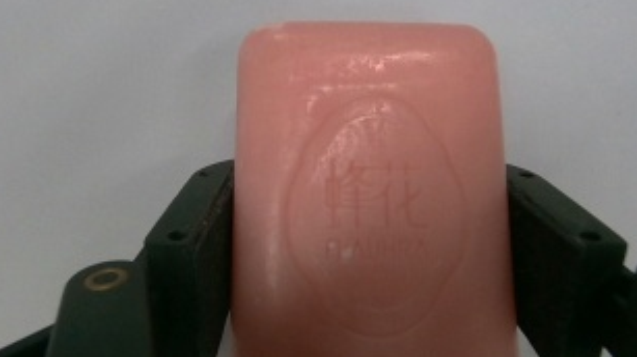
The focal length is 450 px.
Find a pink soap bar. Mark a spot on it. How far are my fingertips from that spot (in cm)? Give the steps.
Where the fingertips would meet: at (351, 198), depth ≈ 11.4 cm
Pink soap bar: at (372, 308), depth ≈ 7.7 cm
Ahead = object depth - fingertip depth = 7.7 - 11.4 = -3.7 cm
Right of the fingertips ≈ 0.1 cm
Down from the fingertips ≈ 1.7 cm
Distance = √(ahead² + right² + down²) = √((-3.7)² + 0.1² + 1.7²) = 4.1 cm
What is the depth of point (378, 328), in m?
0.077
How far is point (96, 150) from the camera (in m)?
0.111
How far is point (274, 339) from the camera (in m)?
0.078
